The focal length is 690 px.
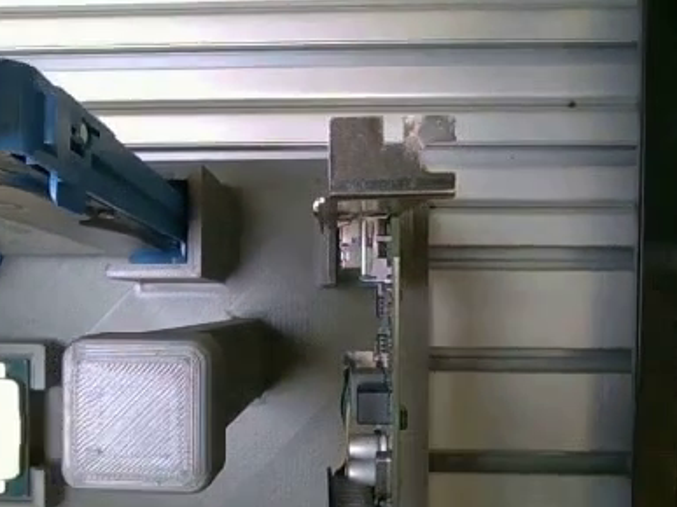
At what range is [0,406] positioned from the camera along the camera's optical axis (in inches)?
9.74

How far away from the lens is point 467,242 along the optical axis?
27.1 cm

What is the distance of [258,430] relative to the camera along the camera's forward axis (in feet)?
0.853

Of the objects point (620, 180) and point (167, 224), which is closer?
point (167, 224)

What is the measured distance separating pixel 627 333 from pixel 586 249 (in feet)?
0.117

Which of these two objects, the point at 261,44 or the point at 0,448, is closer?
the point at 0,448

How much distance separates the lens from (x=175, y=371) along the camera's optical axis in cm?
12.2

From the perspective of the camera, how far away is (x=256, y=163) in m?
0.270

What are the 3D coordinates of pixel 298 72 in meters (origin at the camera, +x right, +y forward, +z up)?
(-0.016, 0.278, 0.072)

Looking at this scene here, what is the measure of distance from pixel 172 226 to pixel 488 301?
0.125 m

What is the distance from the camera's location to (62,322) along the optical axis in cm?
26.4

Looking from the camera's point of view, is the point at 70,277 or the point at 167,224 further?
the point at 70,277

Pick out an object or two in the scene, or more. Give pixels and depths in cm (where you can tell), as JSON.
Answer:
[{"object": "gpu", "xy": [408, 326]}, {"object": "grey holder", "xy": [273, 282], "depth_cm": 26.5}]

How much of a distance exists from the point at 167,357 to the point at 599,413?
19.8 cm

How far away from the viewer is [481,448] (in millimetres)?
265

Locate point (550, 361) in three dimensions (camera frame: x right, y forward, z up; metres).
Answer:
(0.081, 0.267, -0.042)

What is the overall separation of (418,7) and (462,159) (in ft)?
0.206

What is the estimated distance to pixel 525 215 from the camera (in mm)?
271
